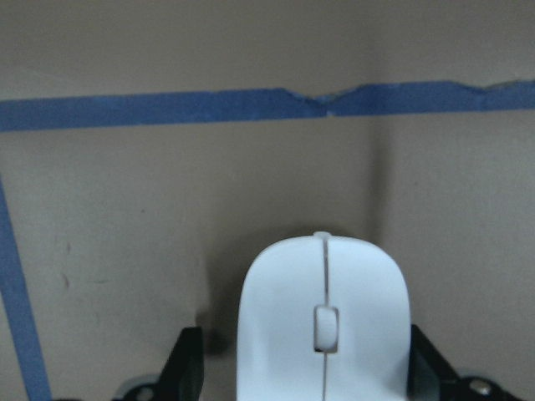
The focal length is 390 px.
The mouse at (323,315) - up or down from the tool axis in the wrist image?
Up
